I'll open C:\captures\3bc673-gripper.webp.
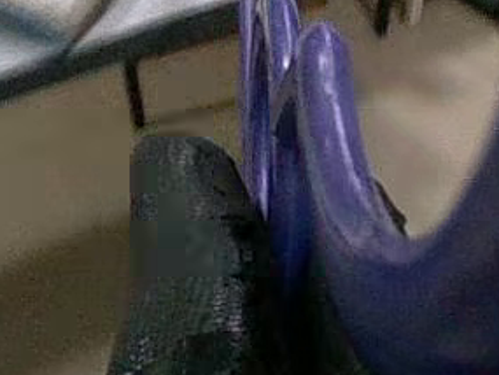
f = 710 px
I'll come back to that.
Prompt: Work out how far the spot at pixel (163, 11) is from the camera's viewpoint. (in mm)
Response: It's about 293 millimeters away.

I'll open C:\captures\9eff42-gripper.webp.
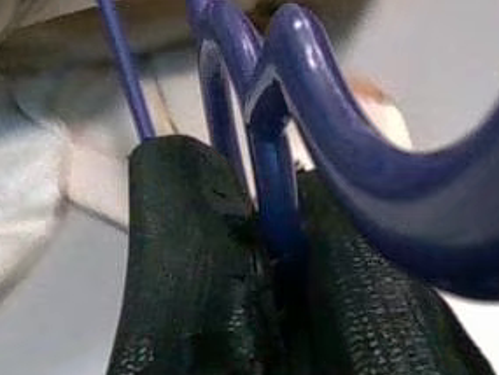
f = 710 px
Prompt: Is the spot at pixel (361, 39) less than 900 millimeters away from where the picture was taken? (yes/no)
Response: Yes

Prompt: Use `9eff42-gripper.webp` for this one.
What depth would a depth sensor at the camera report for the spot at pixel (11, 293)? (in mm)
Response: Roughly 254 millimeters from the viewpoint.

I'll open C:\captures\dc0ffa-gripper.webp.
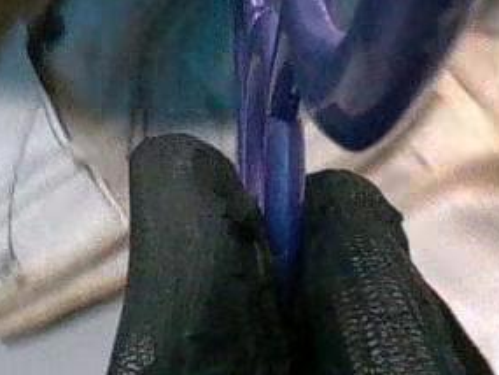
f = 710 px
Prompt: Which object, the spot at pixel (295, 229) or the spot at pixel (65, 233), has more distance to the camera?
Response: The spot at pixel (65, 233) sits farther back.

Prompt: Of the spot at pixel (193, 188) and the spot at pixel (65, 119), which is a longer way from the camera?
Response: That's the spot at pixel (65, 119).

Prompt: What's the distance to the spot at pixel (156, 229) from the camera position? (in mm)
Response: Approximately 72 millimeters.

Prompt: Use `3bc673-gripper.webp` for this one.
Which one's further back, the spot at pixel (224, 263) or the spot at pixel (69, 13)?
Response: The spot at pixel (69, 13) is the farther one.

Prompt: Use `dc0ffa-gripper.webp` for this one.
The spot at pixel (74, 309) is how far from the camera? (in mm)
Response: Looks like 214 millimeters.

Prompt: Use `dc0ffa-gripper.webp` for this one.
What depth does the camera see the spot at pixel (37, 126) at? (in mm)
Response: Looks like 230 millimeters.

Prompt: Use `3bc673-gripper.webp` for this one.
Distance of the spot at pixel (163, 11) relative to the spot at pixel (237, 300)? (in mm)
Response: Just about 247 millimeters.

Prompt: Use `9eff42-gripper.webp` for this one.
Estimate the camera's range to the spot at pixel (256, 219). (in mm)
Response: The depth is 75 millimeters.

